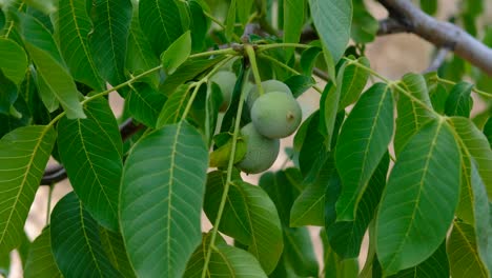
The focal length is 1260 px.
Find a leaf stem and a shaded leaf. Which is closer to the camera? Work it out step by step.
Leaf stem: at (282, 45), depth: about 113.8 cm
Shaded leaf: at (363, 146), depth: about 102.9 cm
Depths: 102.9 < 113.8
Closer to the camera: shaded leaf
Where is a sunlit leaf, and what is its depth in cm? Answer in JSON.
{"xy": [418, 198], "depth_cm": 99.3}
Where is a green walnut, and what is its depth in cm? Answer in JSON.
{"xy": [275, 115], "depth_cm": 109.5}
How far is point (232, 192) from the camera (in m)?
1.099
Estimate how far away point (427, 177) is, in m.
0.997
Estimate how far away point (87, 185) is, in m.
1.067
